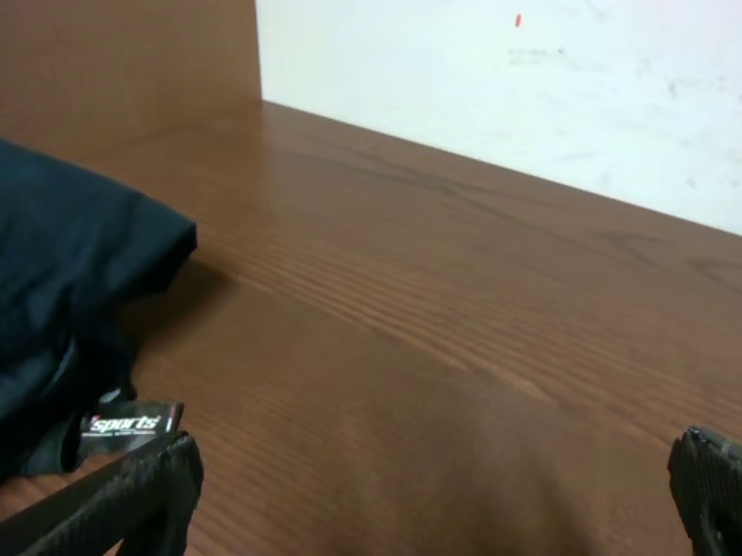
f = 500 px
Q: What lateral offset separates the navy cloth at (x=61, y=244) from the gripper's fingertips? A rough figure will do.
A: left 20 cm
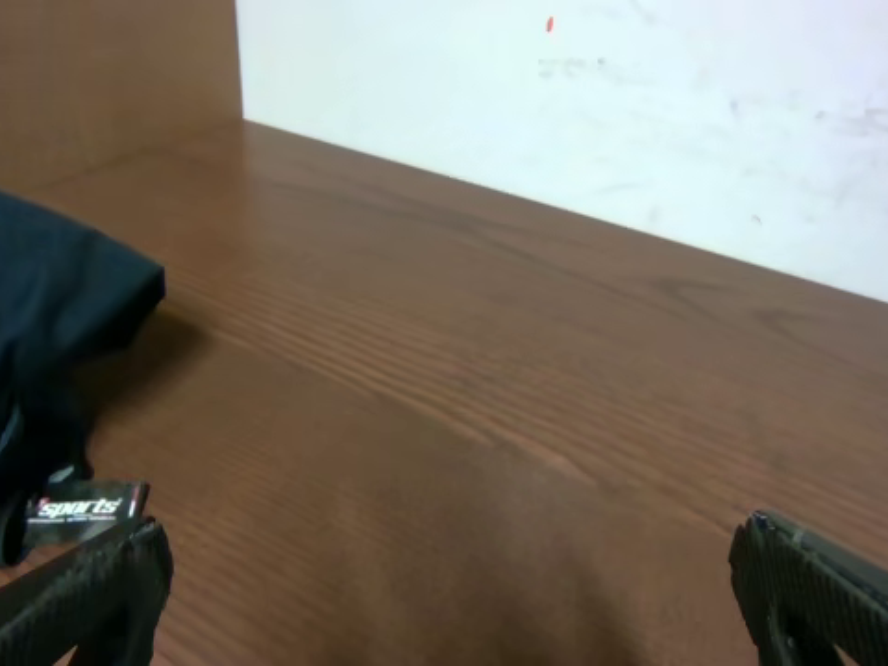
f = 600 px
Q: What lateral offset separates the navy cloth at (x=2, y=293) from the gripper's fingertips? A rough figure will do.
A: left 20 cm
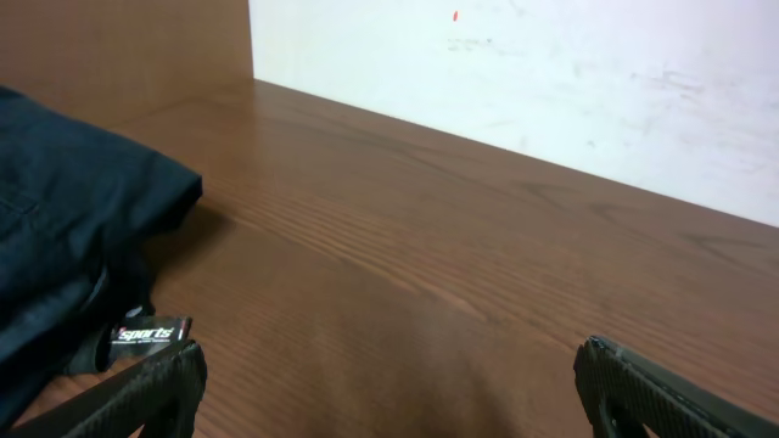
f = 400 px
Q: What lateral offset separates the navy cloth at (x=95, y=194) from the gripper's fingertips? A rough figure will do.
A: left 20 cm
